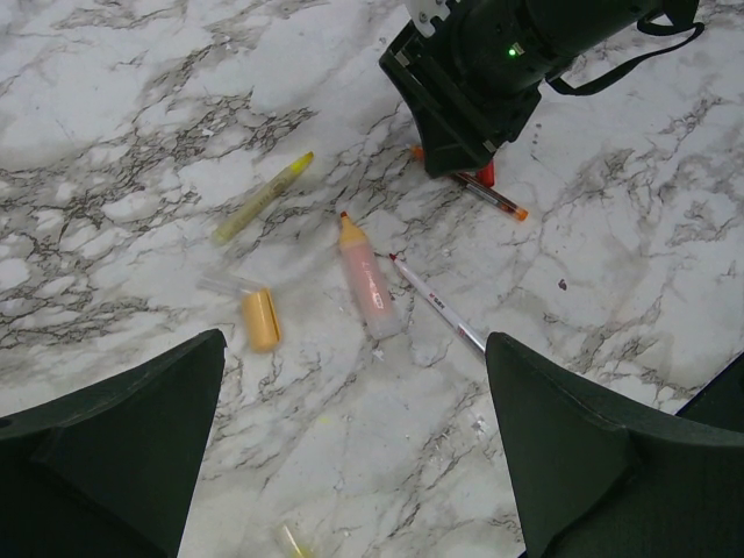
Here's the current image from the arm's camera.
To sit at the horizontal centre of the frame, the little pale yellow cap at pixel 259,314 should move right.
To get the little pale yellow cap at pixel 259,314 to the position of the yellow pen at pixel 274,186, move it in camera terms 0 centimeters right, 10 centimeters up and 4 centimeters forward.
